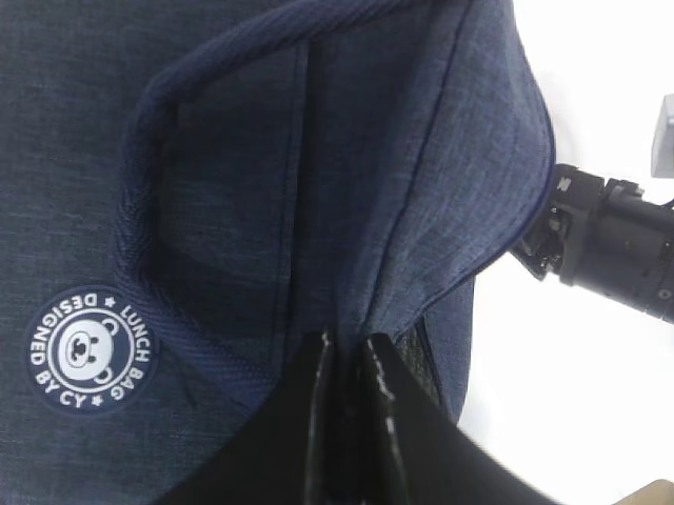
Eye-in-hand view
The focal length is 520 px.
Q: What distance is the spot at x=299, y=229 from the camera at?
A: 14.2 cm
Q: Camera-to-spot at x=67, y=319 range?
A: 13.6 cm
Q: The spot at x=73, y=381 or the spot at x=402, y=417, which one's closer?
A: the spot at x=402, y=417
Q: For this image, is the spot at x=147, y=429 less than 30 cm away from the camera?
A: yes
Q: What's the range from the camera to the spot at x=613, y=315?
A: 49.5 cm
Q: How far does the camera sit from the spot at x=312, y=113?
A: 14.4 cm
